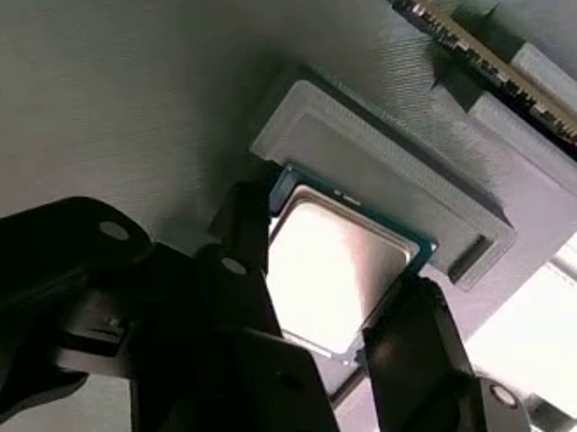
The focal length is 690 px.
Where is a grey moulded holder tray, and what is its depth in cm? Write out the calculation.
Location: (318, 131)
Edges: (268, 103), (503, 253)
Size in pixels = √((503 − 268)² + (253 − 103)²) = 279 px
True size ≈ 5.9 cm
Depth = focal length × true size / size in pixels = 690 × 5.9 / 279 = 14.6 cm
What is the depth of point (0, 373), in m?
0.094
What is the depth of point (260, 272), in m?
0.116
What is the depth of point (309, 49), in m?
0.137
